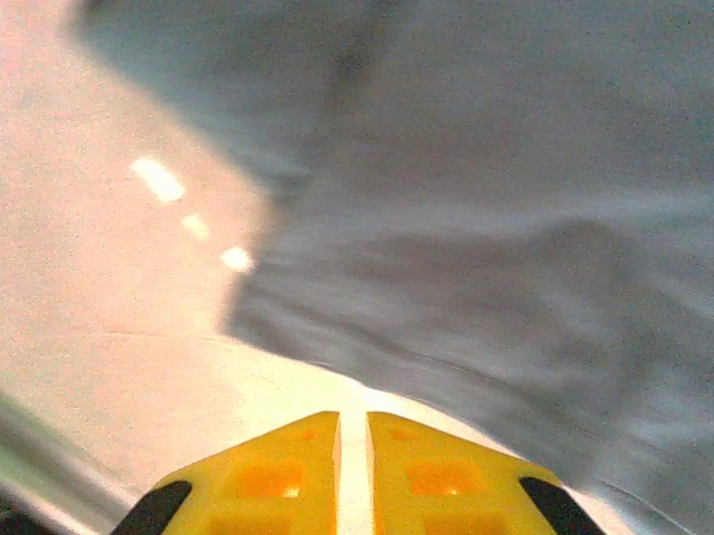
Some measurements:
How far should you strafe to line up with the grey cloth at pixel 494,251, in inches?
I'd say 1.7 inches to the right.
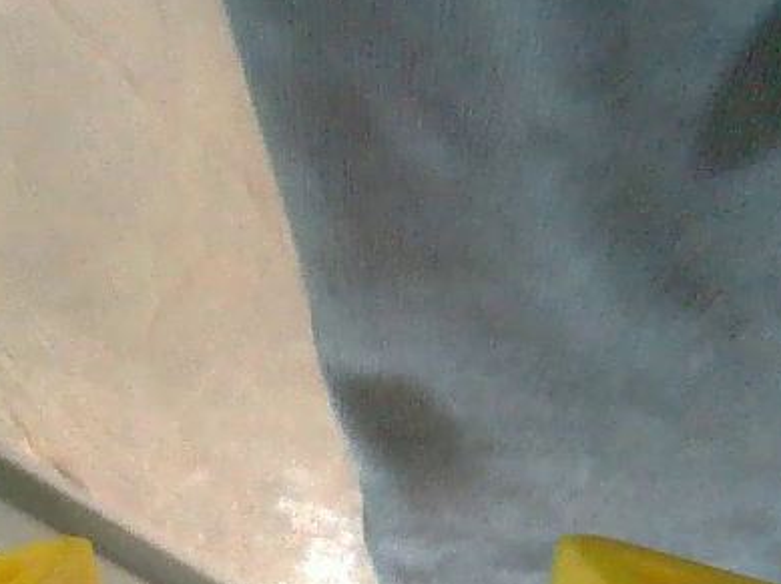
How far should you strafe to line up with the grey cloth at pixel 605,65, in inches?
I'd say 1.0 inches to the right.
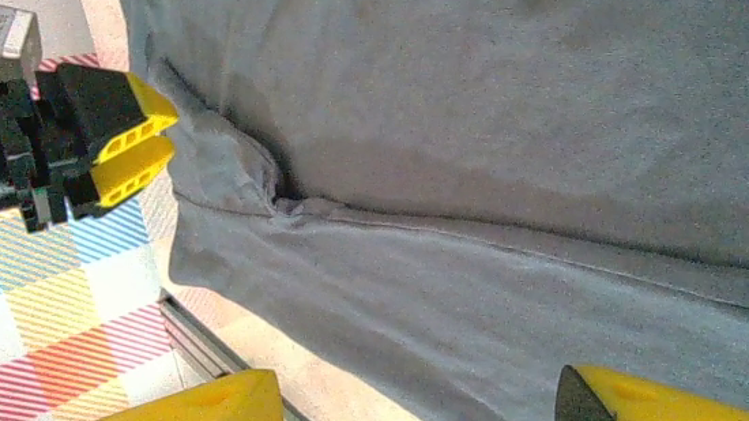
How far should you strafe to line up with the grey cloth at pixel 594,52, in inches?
I'd say 2.2 inches to the right.
